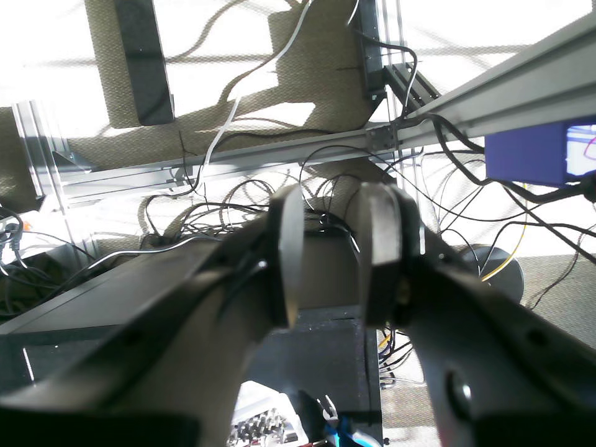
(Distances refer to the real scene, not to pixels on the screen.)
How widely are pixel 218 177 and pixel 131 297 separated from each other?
14.96 inches

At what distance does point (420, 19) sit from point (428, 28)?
0.084ft

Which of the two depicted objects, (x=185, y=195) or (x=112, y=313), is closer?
(x=112, y=313)

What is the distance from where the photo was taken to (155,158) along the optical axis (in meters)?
0.839

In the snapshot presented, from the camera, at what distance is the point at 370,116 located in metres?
0.753

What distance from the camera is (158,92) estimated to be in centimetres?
81.2

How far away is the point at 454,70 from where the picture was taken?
73.1cm

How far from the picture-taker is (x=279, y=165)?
81.2 centimetres

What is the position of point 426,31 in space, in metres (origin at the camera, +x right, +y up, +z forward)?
(0.286, 0.427, 0.721)

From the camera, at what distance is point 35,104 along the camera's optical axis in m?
0.818

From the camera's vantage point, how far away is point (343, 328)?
0.395m

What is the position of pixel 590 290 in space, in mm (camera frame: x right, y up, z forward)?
(821, -190, 847)

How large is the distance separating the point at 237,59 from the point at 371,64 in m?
0.303

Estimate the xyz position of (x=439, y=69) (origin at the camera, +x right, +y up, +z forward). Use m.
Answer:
(0.322, 0.349, 0.734)

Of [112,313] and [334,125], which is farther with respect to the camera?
[334,125]

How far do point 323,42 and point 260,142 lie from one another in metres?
0.263

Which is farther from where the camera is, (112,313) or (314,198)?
(314,198)

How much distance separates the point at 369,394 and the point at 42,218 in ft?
2.623

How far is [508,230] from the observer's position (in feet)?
2.769

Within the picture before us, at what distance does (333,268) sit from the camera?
534 mm

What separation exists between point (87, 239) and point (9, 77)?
1.270 ft
